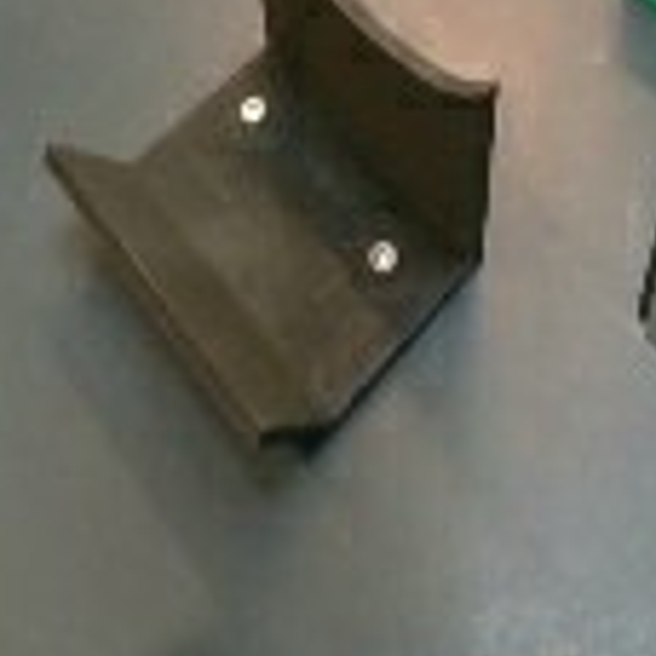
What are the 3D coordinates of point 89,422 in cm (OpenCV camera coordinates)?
(-8.2, 2.4, 32.5)

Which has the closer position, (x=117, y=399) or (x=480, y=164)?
(x=480, y=164)

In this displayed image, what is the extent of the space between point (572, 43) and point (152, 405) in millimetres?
211

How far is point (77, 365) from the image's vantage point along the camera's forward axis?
33.5cm

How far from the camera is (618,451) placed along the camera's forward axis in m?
0.304

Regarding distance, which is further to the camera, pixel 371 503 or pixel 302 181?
pixel 302 181

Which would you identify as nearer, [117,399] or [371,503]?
[371,503]

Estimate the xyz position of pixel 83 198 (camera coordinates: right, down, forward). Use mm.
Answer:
(-83, -34, 318)

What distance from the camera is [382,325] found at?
324mm

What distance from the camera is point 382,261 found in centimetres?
32.9

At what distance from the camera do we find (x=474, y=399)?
316 millimetres

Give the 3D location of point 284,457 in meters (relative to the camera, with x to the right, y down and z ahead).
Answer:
(-0.014, 0.033, 0.314)

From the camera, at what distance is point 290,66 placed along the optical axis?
0.372 meters

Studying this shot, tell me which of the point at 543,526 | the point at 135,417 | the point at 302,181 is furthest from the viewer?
the point at 302,181

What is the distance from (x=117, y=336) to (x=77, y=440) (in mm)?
32

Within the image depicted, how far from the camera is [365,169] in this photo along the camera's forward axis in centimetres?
35.2

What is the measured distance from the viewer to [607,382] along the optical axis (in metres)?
0.315

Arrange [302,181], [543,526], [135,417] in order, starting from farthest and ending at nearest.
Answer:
1. [302,181]
2. [135,417]
3. [543,526]

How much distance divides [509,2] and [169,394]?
19.8cm

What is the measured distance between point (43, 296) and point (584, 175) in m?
0.212

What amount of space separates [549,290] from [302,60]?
120 mm

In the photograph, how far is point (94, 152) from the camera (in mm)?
374

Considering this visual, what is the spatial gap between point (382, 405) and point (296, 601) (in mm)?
59
